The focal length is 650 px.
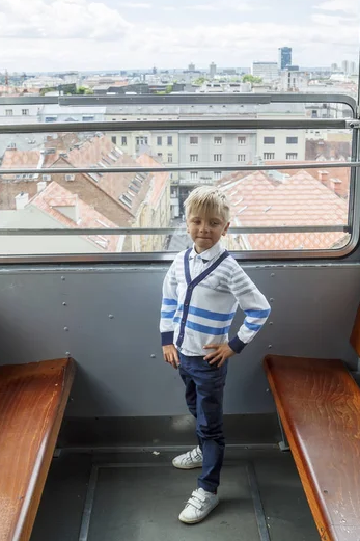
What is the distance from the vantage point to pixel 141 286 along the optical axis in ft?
10.6

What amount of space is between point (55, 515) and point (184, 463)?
66 centimetres

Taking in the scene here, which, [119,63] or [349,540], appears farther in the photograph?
[119,63]

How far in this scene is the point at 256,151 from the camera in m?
3.14

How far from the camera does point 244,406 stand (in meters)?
3.38

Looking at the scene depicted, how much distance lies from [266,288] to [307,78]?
102 cm

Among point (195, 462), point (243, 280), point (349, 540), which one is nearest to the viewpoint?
point (349, 540)

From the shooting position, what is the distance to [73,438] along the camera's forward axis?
135 inches

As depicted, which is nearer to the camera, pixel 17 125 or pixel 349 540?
pixel 349 540

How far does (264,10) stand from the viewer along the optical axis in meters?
2.98

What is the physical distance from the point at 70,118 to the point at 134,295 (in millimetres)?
900

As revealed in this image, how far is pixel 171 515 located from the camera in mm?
2877

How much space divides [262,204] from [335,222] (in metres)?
0.38

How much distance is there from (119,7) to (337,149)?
4.01 ft

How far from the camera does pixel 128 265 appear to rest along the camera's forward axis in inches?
128

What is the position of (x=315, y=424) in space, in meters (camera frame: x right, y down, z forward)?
(0.57, 0.64, 2.73)

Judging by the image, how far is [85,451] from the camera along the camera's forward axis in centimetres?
340

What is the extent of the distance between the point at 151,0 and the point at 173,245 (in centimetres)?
115

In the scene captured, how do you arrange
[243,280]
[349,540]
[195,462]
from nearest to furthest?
1. [349,540]
2. [243,280]
3. [195,462]

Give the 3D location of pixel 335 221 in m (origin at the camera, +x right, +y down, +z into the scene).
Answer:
(0.78, -0.25, 3.27)

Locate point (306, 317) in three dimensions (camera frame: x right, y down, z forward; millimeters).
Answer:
(639, 235, 3289)

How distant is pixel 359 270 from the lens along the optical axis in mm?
3229
